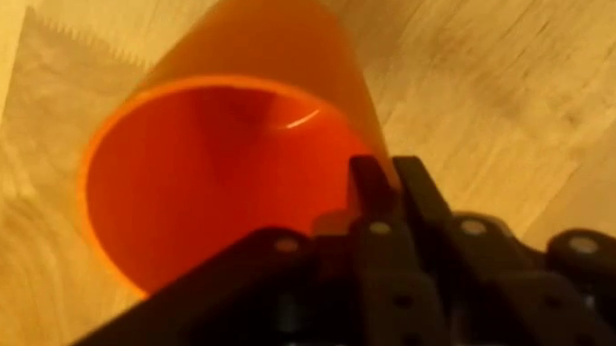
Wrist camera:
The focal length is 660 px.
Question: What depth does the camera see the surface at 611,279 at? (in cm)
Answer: 11.7 cm.

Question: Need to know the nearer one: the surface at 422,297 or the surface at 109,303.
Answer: The surface at 422,297.

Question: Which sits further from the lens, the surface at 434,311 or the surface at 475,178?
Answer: The surface at 475,178.

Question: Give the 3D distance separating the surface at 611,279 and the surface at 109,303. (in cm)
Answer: 28.5 cm.

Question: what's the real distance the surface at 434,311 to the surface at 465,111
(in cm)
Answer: 18.2 cm.

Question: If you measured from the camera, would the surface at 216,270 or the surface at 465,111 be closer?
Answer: The surface at 216,270.

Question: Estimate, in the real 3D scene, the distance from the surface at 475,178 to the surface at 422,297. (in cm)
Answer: 19.1 cm.

